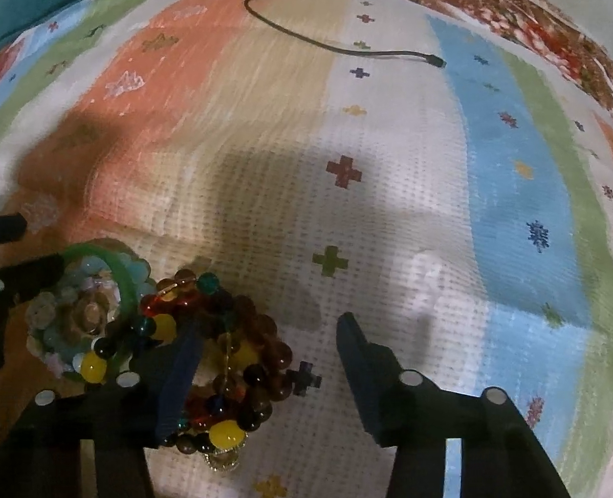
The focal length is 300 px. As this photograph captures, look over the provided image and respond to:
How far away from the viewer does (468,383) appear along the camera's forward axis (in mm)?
120

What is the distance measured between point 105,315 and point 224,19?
29.0 centimetres

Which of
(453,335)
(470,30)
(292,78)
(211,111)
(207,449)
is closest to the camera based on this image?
(207,449)

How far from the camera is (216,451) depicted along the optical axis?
0.337 ft

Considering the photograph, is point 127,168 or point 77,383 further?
point 127,168

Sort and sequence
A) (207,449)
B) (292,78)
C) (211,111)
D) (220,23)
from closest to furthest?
(207,449) < (211,111) < (292,78) < (220,23)

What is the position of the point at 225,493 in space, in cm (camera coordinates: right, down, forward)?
(-3.3, 11.0, 9.8)

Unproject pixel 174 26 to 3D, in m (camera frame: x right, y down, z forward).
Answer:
(-0.129, -0.233, 0.226)

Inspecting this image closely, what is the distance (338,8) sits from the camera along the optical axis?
0.26m

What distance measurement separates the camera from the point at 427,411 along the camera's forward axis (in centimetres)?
6.6

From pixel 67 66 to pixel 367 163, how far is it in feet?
1.07

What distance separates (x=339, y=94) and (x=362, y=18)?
157mm

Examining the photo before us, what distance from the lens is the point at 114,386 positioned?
0.212ft

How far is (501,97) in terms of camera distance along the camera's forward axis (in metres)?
0.23

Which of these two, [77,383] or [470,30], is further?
[470,30]

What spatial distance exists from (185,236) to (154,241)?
0.056 ft

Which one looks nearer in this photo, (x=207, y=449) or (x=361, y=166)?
(x=207, y=449)

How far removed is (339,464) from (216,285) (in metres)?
0.10

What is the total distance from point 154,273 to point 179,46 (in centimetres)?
21.5

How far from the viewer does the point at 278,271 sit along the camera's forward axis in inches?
5.50

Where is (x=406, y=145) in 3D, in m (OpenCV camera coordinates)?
(0.065, -0.065, 0.178)

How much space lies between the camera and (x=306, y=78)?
199 millimetres

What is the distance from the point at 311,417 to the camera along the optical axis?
116 millimetres
